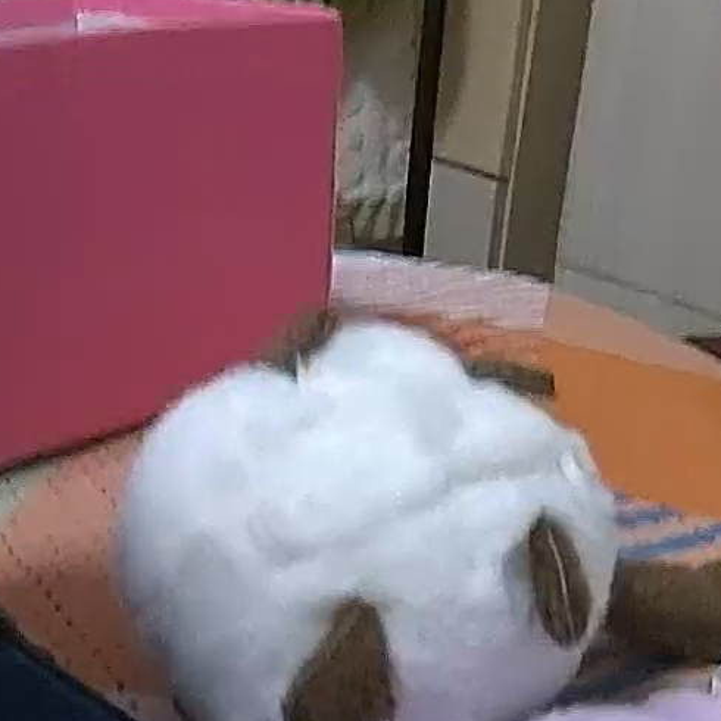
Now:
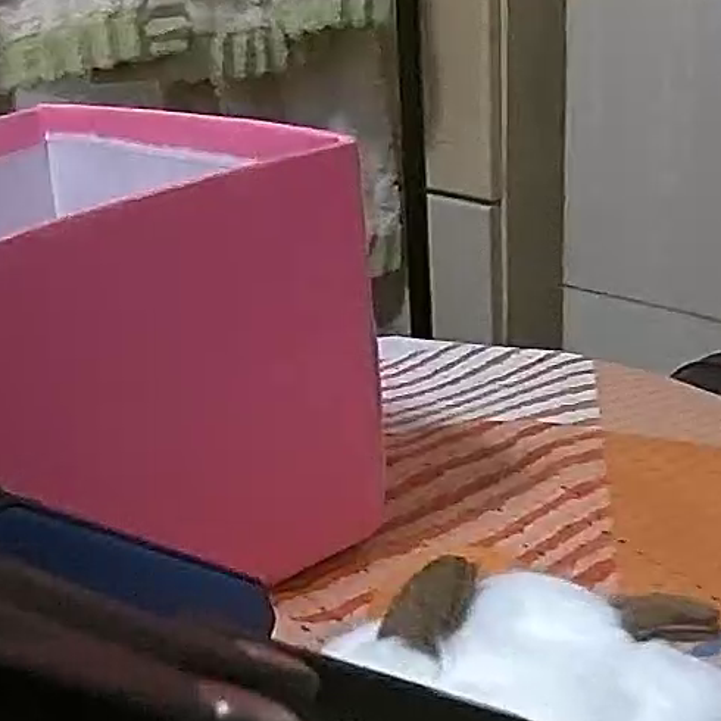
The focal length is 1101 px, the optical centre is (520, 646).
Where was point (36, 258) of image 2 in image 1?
[44, 64]
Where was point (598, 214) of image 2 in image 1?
[597, 197]
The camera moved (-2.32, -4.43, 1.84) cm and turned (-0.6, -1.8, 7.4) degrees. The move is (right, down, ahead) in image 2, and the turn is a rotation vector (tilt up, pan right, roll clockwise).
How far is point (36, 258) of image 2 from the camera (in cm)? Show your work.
Match in image 1: (44, 64)
Lens distortion: too large to triangulate
Depth by eye ~ 19.4 cm
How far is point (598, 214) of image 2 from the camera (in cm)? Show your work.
Match in image 1: (597, 197)
Lens distortion: too large to triangulate
Depth by eye ~ 92.4 cm
